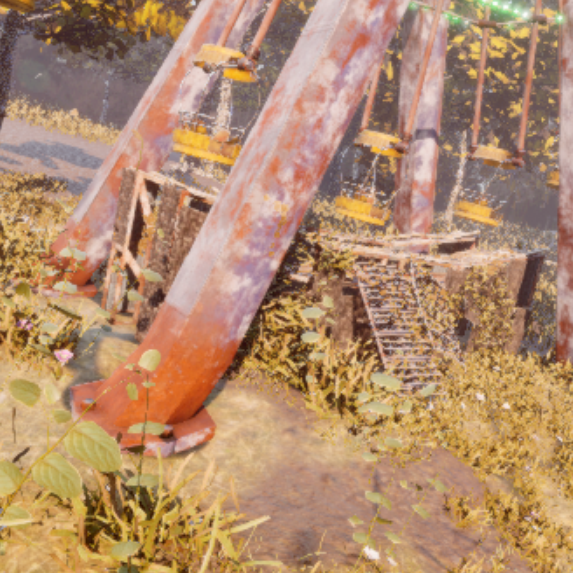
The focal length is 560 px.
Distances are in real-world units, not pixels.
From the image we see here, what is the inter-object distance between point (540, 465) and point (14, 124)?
46708mm

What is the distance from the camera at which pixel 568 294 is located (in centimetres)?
1775

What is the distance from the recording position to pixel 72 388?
1048 cm

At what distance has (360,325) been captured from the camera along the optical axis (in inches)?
622

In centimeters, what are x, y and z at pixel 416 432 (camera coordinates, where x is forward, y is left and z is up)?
(1135, -265, -292)

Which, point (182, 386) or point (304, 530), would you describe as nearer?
point (304, 530)

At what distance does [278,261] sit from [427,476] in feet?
15.9

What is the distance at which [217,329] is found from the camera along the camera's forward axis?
9.93 meters

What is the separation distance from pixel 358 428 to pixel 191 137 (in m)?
7.58

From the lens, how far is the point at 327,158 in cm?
1066

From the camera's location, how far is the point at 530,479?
1205 cm

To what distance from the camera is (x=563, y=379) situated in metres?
18.2

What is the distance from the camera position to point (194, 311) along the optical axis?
9844 mm

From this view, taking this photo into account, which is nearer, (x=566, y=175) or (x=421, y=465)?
(x=421, y=465)

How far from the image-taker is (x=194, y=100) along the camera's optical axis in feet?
54.4

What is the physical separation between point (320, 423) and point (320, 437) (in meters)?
0.47

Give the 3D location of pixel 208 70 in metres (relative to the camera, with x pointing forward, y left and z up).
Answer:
(14.24, 1.98, 5.58)

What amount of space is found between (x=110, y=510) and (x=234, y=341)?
3923 millimetres

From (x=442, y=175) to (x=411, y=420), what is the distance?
63632mm

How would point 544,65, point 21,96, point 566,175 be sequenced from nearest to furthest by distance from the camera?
1. point 566,175
2. point 544,65
3. point 21,96

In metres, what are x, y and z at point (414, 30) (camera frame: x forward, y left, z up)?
(20.18, -4.81, 9.54)

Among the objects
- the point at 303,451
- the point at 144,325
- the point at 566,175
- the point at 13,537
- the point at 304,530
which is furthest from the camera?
the point at 566,175

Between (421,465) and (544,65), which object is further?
(544,65)
